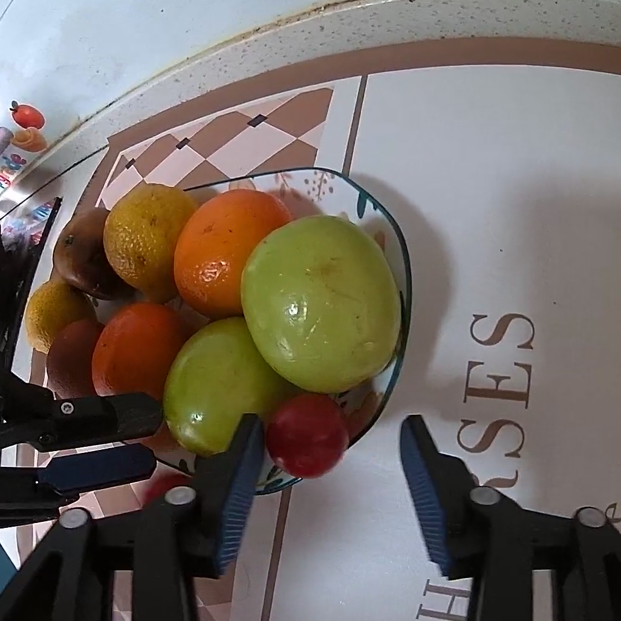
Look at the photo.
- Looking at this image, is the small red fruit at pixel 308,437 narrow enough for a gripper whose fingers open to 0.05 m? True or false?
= True
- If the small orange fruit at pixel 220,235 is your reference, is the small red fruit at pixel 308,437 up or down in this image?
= down
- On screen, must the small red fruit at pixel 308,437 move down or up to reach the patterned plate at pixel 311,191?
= up
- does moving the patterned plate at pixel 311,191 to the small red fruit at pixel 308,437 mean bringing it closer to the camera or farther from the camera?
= closer
